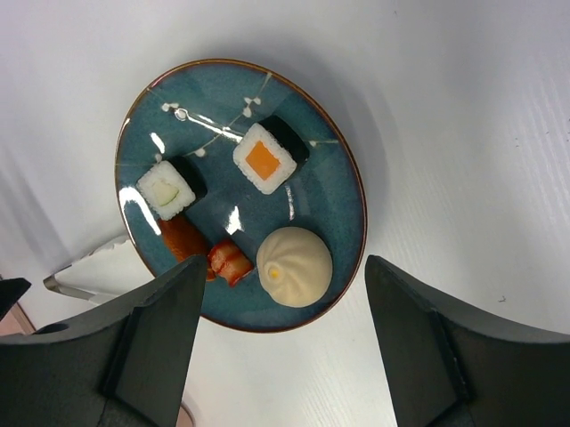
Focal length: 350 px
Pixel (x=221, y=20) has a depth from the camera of 0.246 m.
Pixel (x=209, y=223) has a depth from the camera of 0.299 m.
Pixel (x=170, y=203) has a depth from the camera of 0.276 m.
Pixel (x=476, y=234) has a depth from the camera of 0.229 m.
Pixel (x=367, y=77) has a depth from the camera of 0.223 m.
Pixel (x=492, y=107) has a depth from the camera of 0.203 m.
